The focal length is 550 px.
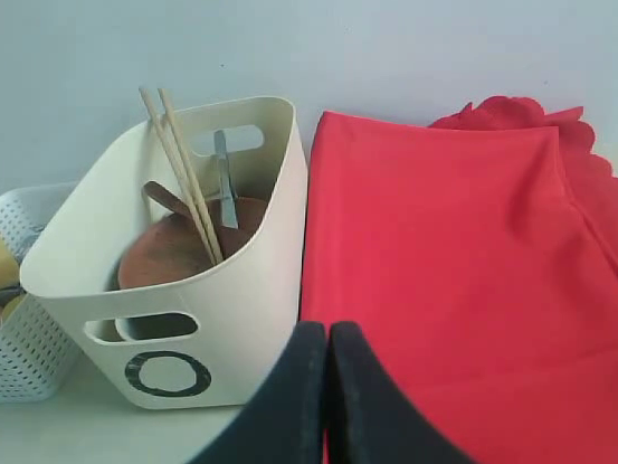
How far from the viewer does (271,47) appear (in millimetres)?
524

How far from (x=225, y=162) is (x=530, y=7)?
311 mm

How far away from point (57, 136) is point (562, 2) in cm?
52.7

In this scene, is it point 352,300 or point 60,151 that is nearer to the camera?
point 352,300

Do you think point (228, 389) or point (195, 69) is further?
point (195, 69)

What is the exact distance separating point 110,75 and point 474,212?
383 mm

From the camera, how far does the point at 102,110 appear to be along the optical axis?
587 mm

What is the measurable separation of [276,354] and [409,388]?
0.312 feet

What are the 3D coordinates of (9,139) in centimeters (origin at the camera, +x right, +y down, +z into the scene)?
(-33.1, -10.3, 62.2)

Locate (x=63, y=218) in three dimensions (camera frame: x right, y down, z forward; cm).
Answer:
(-18.3, -1.0, 41.9)

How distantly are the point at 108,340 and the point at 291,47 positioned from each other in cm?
30.8

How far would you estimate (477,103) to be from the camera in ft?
1.780

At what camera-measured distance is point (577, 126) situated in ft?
1.754

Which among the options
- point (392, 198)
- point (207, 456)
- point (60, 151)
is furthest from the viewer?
point (60, 151)

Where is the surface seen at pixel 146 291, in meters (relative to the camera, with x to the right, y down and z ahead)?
(-0.095, 0.035, 0.331)

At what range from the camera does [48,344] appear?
0.480 meters

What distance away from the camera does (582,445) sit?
32.7cm

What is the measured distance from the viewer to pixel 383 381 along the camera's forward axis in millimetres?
91

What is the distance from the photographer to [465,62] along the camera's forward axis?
20.32 inches

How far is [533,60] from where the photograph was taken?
0.509 metres

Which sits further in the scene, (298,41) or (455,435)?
(298,41)

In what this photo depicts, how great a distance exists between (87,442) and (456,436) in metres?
0.278

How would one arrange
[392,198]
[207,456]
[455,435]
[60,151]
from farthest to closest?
1. [60,151]
2. [392,198]
3. [455,435]
4. [207,456]
